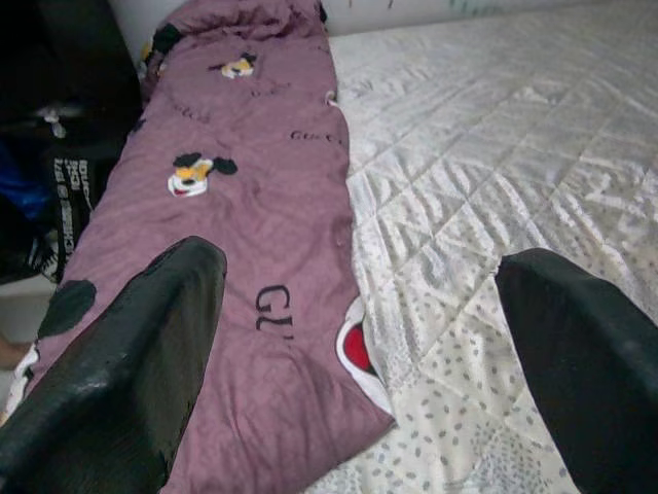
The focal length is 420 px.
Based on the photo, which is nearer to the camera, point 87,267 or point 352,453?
point 352,453

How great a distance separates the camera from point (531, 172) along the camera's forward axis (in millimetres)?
684

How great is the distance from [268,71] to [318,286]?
2.364 feet

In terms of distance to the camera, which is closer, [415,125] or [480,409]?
[480,409]

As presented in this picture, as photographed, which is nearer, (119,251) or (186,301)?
(186,301)

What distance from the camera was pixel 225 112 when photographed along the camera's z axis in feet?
2.921

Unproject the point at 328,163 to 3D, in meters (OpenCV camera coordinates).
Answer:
(-0.003, -0.136, 0.715)

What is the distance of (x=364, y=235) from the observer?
2.008 ft

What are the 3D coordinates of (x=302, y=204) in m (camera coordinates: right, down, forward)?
(-0.041, -0.057, 0.625)

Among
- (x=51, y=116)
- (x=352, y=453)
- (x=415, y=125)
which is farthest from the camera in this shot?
(x=51, y=116)

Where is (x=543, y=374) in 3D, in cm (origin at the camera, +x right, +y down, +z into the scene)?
(4.3, 2.6, 8.4)

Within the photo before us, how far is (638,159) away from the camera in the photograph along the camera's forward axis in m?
0.684

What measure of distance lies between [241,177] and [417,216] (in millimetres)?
303

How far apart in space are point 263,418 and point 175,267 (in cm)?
32.2

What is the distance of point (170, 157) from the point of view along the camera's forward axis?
2.587ft

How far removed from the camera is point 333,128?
0.805m

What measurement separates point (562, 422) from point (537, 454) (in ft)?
1.192

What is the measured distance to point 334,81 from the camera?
3.161ft

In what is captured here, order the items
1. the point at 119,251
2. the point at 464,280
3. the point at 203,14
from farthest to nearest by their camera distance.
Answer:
the point at 203,14
the point at 119,251
the point at 464,280

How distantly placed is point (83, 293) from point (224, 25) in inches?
36.09

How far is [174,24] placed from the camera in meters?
1.167

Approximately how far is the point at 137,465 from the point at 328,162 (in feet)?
2.225

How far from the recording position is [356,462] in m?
0.387
